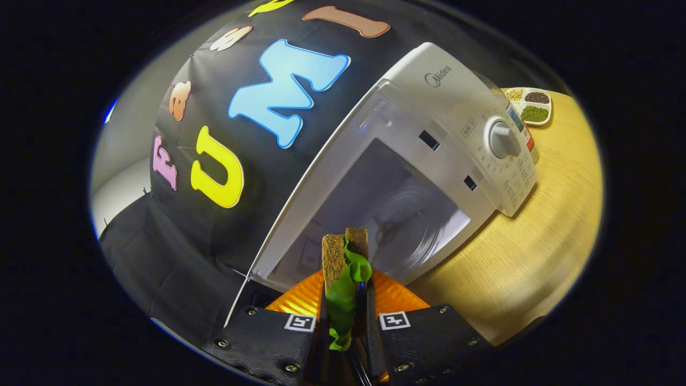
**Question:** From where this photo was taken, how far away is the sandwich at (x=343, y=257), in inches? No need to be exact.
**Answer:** 5

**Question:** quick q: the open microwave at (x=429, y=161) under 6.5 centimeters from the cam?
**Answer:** No.

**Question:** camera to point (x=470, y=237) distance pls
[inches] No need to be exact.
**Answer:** 8

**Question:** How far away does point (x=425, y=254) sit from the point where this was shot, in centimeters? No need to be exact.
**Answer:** 22

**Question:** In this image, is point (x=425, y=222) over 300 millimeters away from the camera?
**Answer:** No.

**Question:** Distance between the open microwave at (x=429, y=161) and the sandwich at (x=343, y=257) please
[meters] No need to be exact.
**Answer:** 0.12

